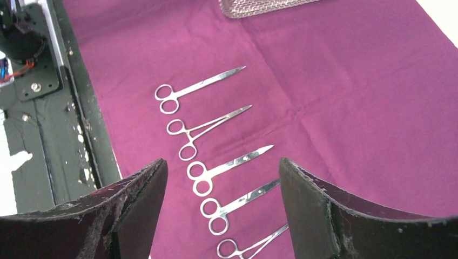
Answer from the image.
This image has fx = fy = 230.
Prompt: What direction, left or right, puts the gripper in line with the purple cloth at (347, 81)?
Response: Right.

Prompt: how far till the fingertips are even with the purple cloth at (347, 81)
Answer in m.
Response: ~0.234 m.

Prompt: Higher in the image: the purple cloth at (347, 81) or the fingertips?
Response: The purple cloth at (347, 81).

